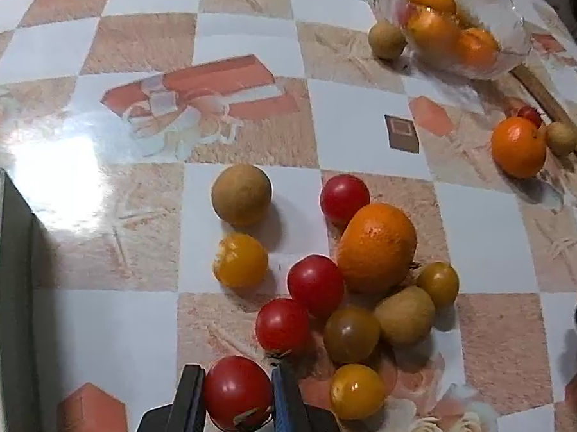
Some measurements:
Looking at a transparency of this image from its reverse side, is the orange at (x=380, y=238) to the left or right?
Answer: left
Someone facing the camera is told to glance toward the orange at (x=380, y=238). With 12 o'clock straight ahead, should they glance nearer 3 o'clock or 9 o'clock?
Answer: 9 o'clock
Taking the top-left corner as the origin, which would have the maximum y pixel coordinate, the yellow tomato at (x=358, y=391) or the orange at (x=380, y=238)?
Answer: the yellow tomato
